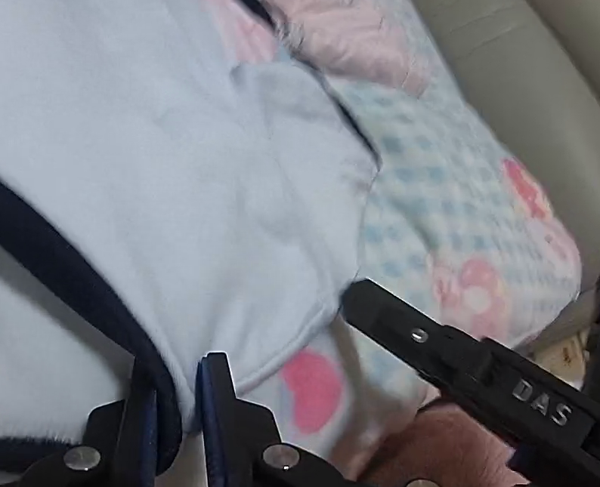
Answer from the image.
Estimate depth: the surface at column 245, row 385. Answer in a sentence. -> It's roughly 0.157 m from the lens.
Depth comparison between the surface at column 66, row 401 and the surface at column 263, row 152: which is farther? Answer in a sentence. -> I think the surface at column 263, row 152.
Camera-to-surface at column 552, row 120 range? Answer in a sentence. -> That's 0.735 m.
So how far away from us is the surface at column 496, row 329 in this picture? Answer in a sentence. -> It's roughly 0.373 m from the lens.
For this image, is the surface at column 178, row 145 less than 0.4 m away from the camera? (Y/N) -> Y
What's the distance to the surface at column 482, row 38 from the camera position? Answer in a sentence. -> The camera is 0.778 m from the surface at column 482, row 38.
